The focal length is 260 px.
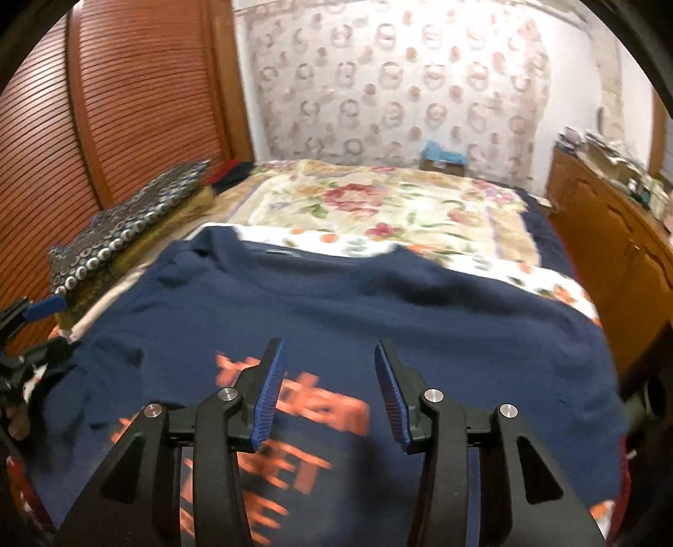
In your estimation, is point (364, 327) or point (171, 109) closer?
point (364, 327)

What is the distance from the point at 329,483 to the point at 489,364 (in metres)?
0.136

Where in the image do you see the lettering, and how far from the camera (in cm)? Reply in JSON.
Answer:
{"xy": [305, 404], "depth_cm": 15.7}

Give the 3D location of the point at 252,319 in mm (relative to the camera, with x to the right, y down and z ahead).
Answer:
(-67, 36, 217)

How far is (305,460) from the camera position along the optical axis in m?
0.128

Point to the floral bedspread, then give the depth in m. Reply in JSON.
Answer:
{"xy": [379, 202], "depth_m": 0.980}

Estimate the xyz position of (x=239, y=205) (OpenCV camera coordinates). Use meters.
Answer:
(-0.355, -0.288, 0.965)

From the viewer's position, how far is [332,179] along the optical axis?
1182 millimetres

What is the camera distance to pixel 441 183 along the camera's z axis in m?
1.074

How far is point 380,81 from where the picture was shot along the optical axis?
1.440 metres

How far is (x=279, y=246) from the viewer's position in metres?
0.297

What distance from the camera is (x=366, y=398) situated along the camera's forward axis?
0.156m

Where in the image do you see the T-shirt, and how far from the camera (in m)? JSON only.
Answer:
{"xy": [379, 303], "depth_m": 0.215}

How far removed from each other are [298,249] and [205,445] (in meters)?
0.247

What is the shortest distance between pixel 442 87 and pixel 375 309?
1.911 m

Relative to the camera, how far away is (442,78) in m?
1.271

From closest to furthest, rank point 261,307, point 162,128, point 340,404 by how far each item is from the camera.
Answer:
point 340,404 < point 261,307 < point 162,128

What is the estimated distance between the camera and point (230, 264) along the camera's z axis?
273 millimetres

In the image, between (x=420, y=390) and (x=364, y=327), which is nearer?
(x=420, y=390)

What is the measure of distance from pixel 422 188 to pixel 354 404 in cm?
109.7
